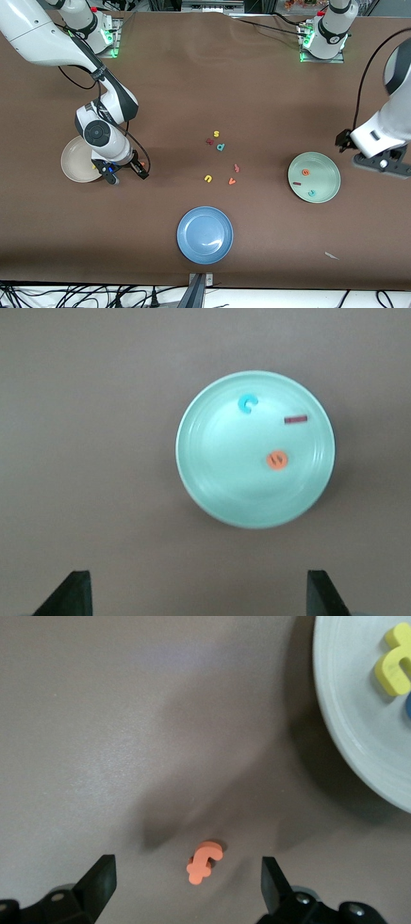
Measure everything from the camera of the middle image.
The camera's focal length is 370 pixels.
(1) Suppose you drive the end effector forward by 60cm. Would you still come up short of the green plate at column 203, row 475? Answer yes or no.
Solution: no
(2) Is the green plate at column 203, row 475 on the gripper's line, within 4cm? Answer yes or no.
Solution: yes
